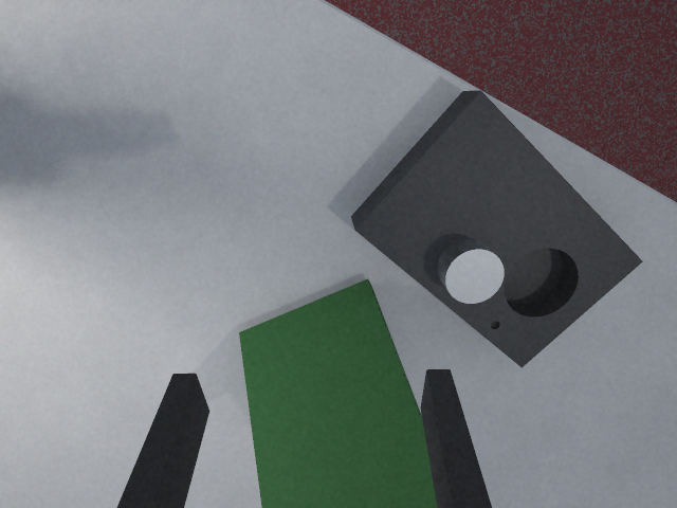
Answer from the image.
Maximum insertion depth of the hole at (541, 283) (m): 0.021m
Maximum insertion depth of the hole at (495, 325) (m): 0.004m
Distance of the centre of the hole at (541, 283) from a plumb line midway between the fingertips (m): 0.173m
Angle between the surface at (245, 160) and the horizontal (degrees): 0 degrees
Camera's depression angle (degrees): 69 degrees
